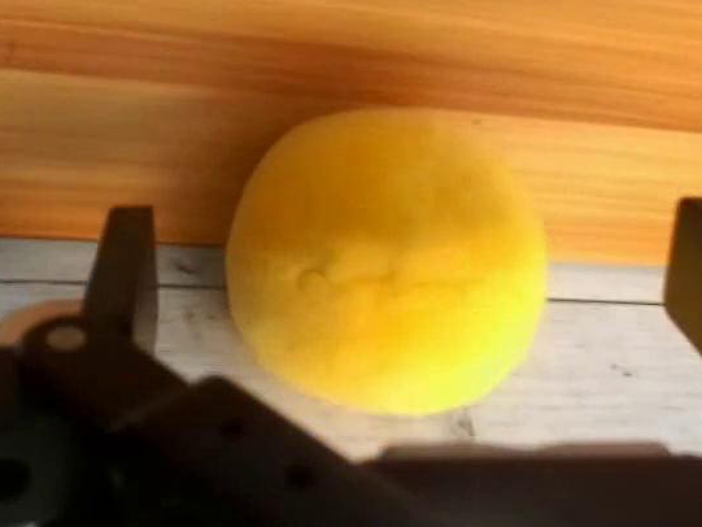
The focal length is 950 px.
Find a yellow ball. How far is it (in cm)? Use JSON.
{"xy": [387, 243], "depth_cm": 18.3}
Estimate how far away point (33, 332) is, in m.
0.113
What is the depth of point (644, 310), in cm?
24.5
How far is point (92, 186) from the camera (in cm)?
21.1
